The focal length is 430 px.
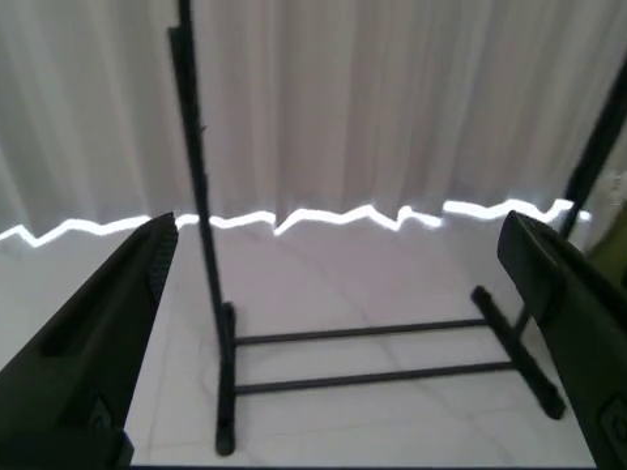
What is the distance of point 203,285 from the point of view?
4.046 ft

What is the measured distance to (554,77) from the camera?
1.38 m

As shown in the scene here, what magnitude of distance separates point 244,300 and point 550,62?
1205 millimetres

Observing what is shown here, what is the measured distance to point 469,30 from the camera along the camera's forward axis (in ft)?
4.10

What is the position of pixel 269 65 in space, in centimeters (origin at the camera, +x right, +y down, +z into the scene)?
(-12.5, -49.1, 122.5)

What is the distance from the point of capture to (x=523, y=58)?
1.33m

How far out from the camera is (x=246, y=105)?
1.29 m

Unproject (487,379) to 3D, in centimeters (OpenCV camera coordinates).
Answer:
(41.6, 34.4, 100.9)

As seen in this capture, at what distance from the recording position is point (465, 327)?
3.727ft

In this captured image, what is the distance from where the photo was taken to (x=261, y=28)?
117.0 centimetres

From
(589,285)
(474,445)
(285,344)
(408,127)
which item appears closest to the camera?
(589,285)

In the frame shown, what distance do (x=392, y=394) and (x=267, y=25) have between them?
101.4 cm

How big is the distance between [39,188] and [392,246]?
3.815ft

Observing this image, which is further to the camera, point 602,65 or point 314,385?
point 602,65

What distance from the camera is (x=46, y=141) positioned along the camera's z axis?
49.94 inches

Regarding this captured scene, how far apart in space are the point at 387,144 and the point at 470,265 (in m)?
0.48

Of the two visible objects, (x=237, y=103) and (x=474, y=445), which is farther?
(x=237, y=103)

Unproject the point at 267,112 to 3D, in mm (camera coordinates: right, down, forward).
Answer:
(-140, -375, 1299)

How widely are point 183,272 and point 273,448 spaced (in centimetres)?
61.6

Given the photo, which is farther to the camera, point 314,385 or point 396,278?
point 396,278

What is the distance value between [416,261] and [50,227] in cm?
121.9

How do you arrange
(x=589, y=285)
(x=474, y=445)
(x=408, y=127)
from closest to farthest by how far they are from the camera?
1. (x=589, y=285)
2. (x=474, y=445)
3. (x=408, y=127)

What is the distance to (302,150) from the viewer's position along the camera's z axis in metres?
1.40
